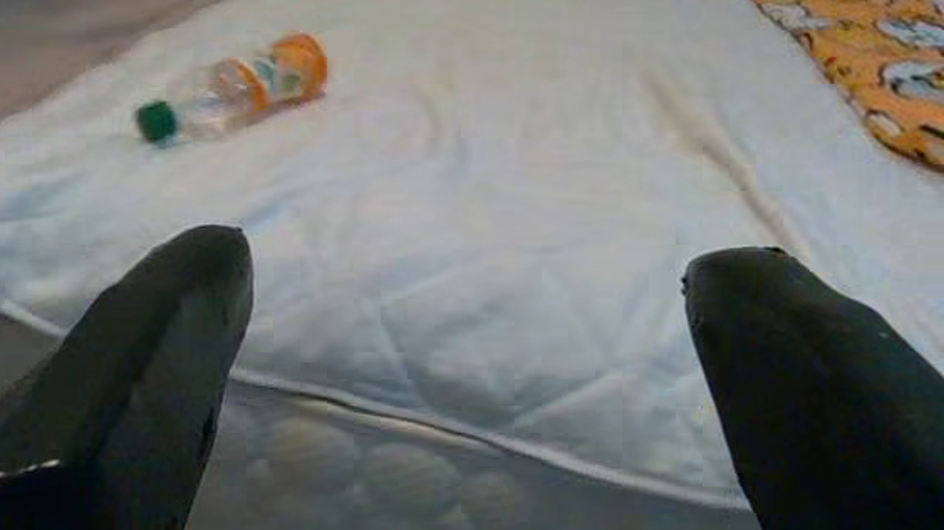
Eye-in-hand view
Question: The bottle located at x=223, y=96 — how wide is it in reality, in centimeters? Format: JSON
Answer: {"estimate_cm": 5.5}

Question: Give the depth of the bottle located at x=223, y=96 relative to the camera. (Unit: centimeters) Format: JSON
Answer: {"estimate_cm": 56.9}

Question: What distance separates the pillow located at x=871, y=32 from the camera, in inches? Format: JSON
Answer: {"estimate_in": 39.5}

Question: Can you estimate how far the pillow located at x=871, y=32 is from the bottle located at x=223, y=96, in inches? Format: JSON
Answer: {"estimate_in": 37.6}

